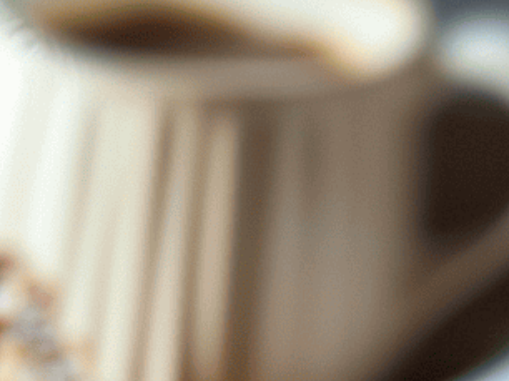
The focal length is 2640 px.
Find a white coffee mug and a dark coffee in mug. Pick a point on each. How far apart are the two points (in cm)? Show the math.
White coffee mug: at (228, 148), depth ~ 48.6 cm
Dark coffee in mug: at (180, 32), depth ~ 52.0 cm
Gap in the image plane ~ 2.8 cm
Depth gap = 52.0 - 48.6 = 3.4 cm
Distance = sqrt(gap in the image plane**2 + depth gap**2) = sqrt(2.8**2 + 3.4**2) = 4.4 cm
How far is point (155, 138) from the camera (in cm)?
48.8
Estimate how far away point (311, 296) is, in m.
0.504
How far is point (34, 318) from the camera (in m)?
0.445
